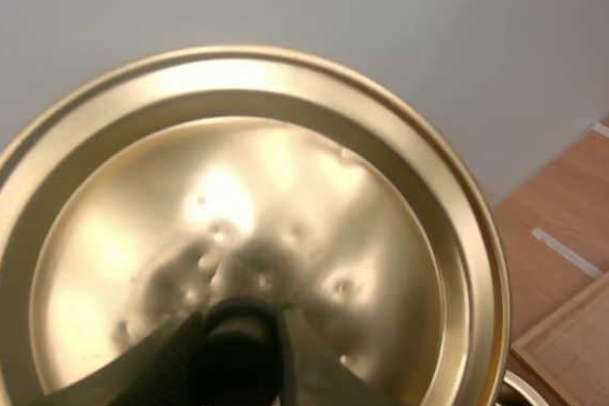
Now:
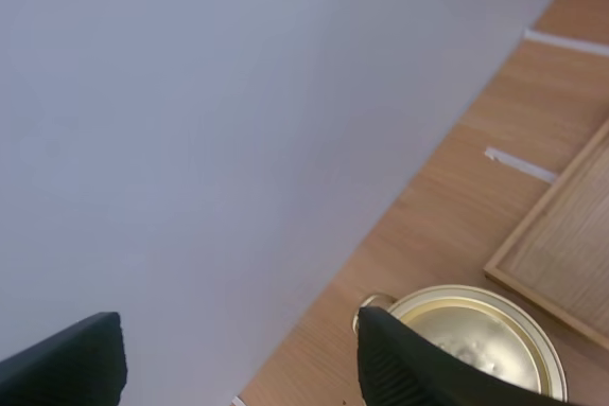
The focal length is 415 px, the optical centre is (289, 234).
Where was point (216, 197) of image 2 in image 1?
hidden
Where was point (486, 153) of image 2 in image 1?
[533, 232]
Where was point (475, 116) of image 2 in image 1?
[530, 193]
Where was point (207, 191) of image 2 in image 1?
hidden
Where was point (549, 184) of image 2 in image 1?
[592, 279]
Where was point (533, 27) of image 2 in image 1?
[602, 122]
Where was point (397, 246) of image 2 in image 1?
hidden
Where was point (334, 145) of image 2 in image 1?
hidden
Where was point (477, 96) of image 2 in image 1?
[535, 175]
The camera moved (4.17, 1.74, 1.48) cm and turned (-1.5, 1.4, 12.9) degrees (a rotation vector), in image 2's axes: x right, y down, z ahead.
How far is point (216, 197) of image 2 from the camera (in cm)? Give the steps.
In image 1: hidden, so can't triangulate
Depth ≈ 35.1 cm
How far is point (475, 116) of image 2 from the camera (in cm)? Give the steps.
In image 1: (530, 193)
Lens distortion: small
Corrected for the turn = (530, 193) rotated by (1.5, -1.4, -12.9) degrees = (502, 131)
Disparity in x = 502 − 475 = 27 px
Pixels from centre = 502 − 289 = 213 px
Depth = (focal length × move right − pixels from centre × move ahead) ÷ disparity = (415 × 4.17 − 213 × 1.48) ÷ 27 = (1730.55 − 315.24) ÷ 27 = 1415.31 ÷ 27 = 52.4 cm
